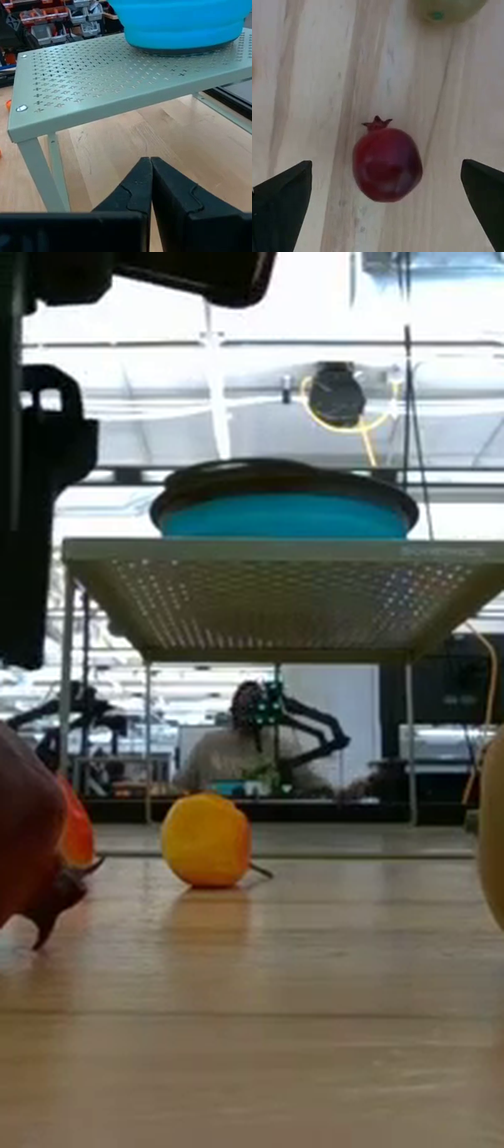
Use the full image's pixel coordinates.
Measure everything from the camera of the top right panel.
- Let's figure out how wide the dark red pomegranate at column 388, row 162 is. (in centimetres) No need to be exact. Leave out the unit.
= 4
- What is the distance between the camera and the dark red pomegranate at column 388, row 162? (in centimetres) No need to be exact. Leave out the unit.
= 13
